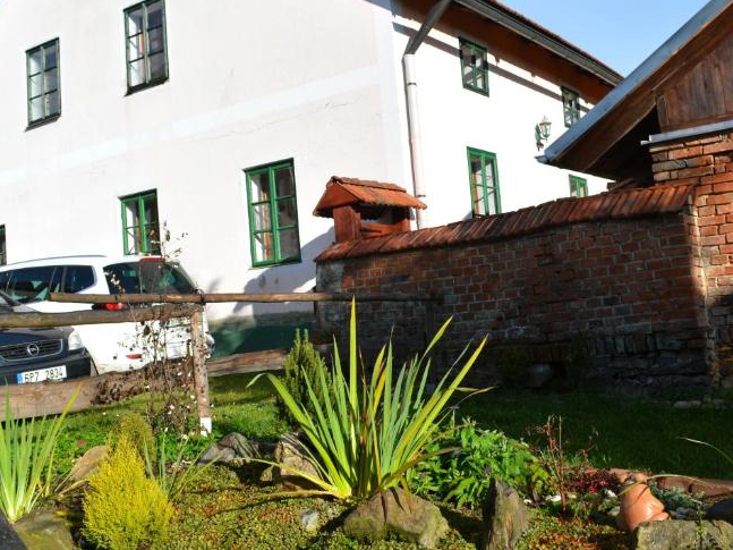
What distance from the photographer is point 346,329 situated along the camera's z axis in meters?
10.0

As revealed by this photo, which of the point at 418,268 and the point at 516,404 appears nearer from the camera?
the point at 516,404

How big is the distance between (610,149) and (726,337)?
219cm

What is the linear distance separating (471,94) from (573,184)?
5.05 meters

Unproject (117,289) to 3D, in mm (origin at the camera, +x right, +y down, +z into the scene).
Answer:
(-3012, 174, 10391)

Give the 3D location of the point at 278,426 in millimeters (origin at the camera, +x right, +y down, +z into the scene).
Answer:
(-683, 1171, 6694)

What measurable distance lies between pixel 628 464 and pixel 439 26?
9.98 meters

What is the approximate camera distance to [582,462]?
516cm

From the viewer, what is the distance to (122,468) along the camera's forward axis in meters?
4.15

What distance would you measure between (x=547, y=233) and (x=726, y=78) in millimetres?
2192

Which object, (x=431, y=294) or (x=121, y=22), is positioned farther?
(x=121, y=22)

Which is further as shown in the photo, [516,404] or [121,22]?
[121,22]

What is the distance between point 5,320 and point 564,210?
18.0 feet

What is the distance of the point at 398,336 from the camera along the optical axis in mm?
9773

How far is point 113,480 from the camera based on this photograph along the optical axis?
161 inches

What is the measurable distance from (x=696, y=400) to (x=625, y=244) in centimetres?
154

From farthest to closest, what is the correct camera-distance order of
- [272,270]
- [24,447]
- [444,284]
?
[272,270], [444,284], [24,447]

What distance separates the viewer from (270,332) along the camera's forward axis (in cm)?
1383

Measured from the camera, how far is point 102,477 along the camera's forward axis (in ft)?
13.5

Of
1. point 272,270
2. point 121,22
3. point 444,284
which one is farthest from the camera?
point 121,22

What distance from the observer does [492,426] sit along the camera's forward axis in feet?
21.9

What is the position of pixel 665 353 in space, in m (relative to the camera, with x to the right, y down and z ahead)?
(2.75, 0.72, 7.92)

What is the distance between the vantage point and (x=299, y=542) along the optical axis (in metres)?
4.15
